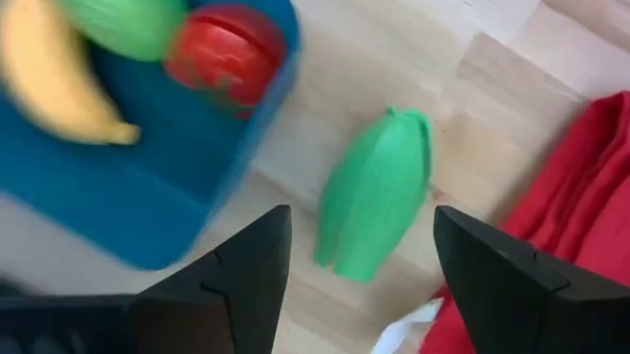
Check which is nearer my gripper tips — the red tomato or the yellow banana.
The red tomato.
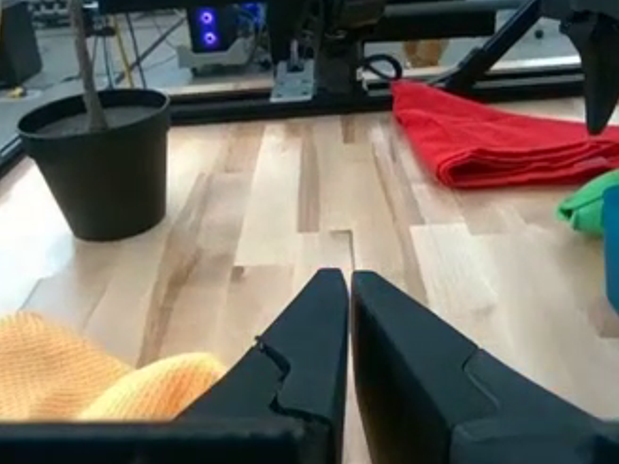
Check which is nearer my gripper tips — the plant pot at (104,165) or the orange cloth at (8,370).
The orange cloth.
